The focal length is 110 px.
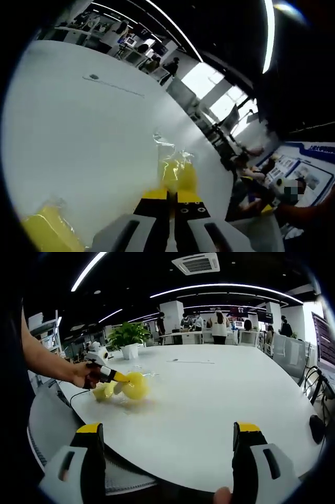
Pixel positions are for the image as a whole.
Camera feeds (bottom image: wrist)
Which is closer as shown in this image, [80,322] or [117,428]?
[117,428]

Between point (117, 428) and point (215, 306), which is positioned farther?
point (215, 306)

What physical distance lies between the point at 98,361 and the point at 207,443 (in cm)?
38.1

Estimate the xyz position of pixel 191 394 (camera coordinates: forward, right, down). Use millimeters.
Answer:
(341, 73, 59)

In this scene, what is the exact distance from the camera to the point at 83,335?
15.248 feet

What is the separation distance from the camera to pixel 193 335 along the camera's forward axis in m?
3.15

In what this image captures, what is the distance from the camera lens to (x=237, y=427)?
8.4 cm

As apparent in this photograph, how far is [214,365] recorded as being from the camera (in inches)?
21.65

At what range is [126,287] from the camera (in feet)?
8.86

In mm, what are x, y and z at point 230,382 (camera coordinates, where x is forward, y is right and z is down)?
(370, 235, 23)

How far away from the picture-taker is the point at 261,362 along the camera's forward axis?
0.51 metres

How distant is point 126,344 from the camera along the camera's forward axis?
86.8cm

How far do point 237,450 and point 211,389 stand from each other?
30.5 centimetres

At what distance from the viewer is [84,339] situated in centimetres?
470.3

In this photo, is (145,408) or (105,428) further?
(145,408)

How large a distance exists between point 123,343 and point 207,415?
2.805ft

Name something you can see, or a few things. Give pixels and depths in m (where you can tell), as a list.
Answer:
- black cable (84,392)
- potted plant (127,335): 0.811 m
- white table (208,393): 0.330 m

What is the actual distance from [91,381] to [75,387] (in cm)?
41.2
